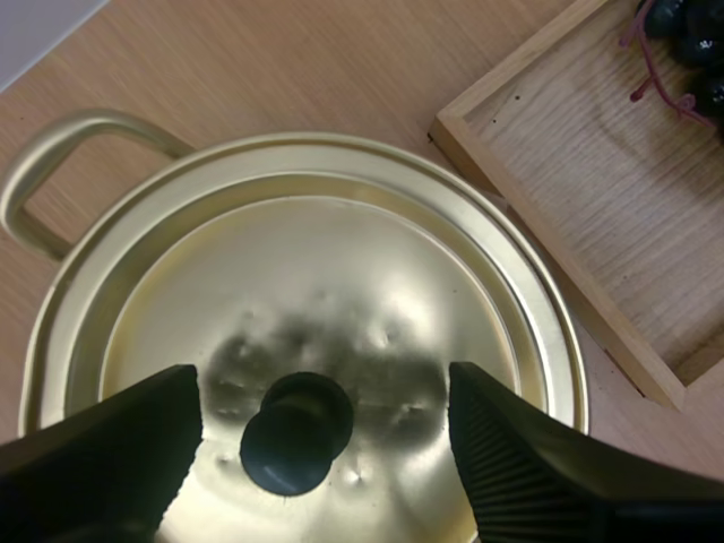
Looking at the black knob, how wide is it?
(A) 0.01 meters
(B) 0.02 meters
(B)
What size is the black knob along its longest edge?
(A) 0.11 meters
(B) 0.03 meters
(C) 0.06 meters
(D) 0.19 meters
(B)
What depth would a depth sensor at the camera report for the black knob?
(A) 0.11 meters
(B) 0.05 meters
(A)
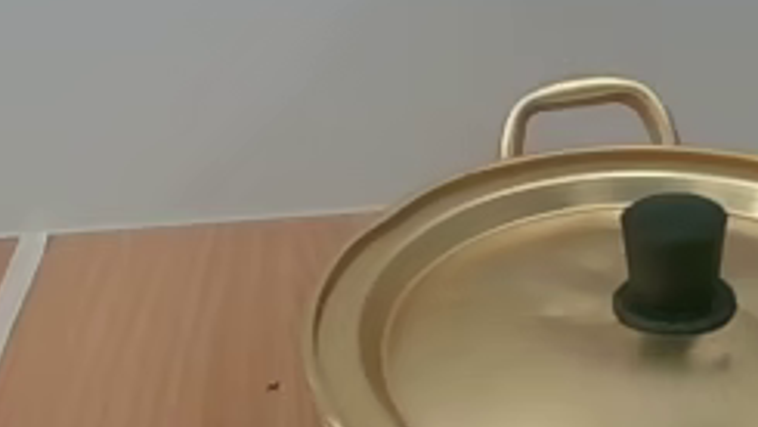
What depth would a depth sensor at the camera report for the black knob?
(A) 0.26 meters
(B) 0.45 meters
(A)
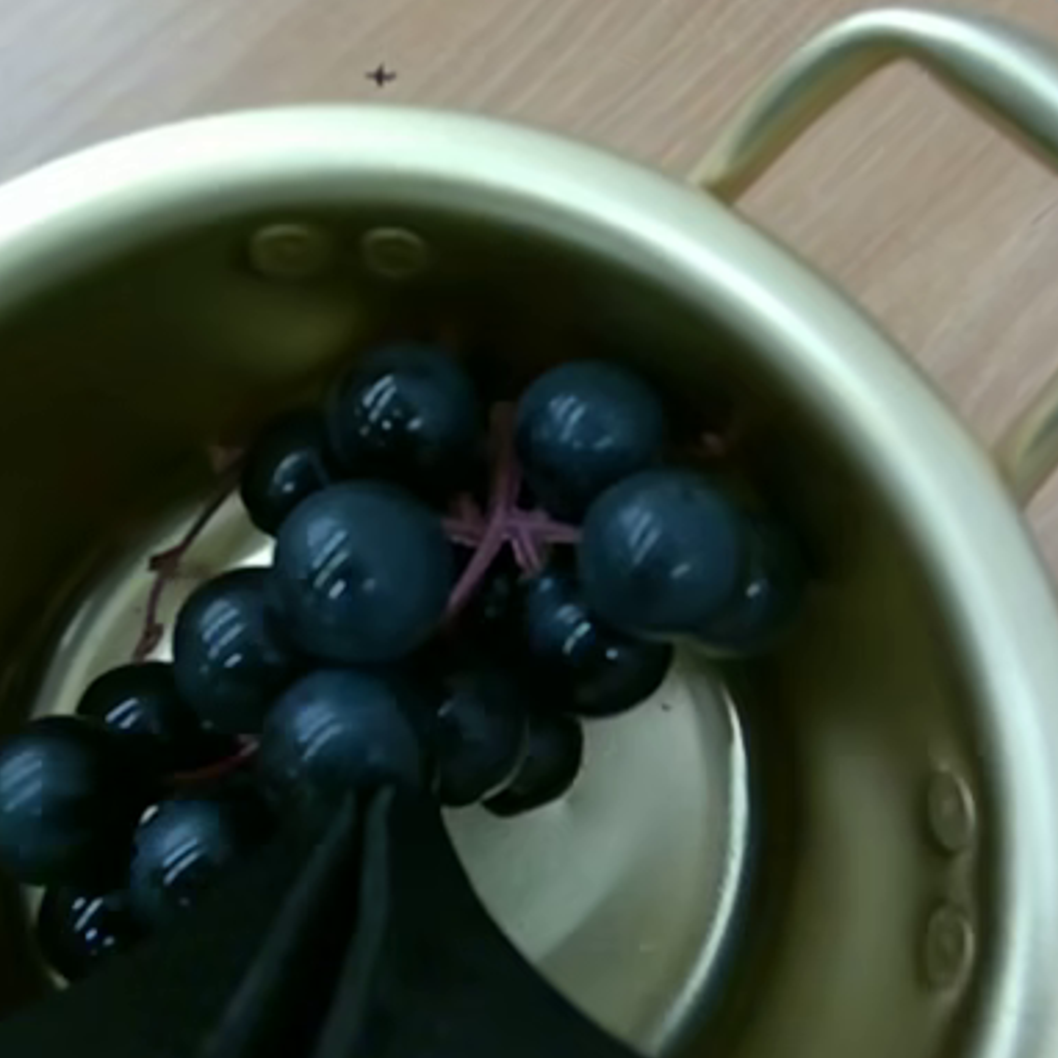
What depth would a depth sensor at the camera report for the grapes?
(A) 0.03 meters
(B) 0.12 meters
(C) 0.06 meters
(B)
